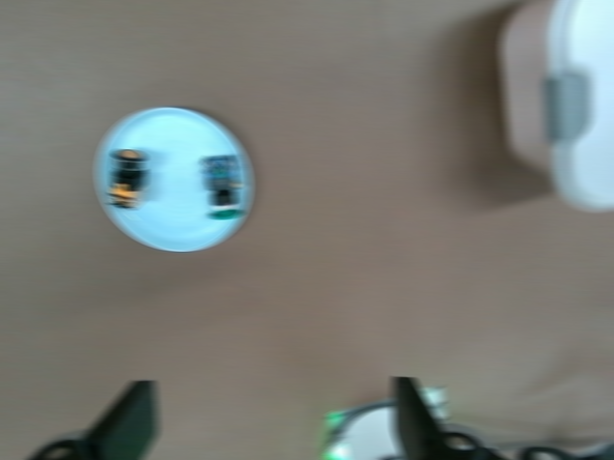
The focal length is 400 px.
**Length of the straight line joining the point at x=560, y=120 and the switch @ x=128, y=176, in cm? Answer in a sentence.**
It comes to 46.2 cm.

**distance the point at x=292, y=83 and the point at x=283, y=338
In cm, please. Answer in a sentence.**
I get 36.9 cm.

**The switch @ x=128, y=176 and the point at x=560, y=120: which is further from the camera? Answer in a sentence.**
It's the switch @ x=128, y=176.

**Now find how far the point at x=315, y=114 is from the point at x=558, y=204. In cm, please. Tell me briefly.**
Close to 37.3 cm.

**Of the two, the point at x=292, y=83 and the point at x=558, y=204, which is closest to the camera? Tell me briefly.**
Should be the point at x=292, y=83.

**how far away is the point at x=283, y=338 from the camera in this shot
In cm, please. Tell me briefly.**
Roughly 61.7 cm.

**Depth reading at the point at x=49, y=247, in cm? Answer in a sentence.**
It's about 53.2 cm away.

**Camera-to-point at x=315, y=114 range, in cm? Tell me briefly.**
About 50.3 cm.

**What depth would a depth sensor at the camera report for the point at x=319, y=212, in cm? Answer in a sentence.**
Its depth is about 55.0 cm.

